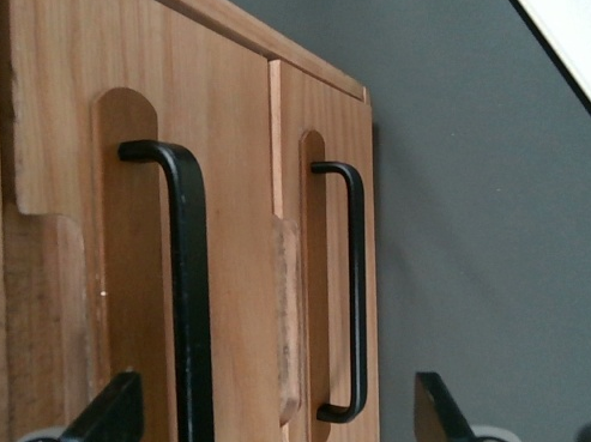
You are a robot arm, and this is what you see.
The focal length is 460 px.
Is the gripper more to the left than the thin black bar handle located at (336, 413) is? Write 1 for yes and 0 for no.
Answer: 1
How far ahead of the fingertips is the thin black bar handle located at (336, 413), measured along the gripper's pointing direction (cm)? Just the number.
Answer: 13.5
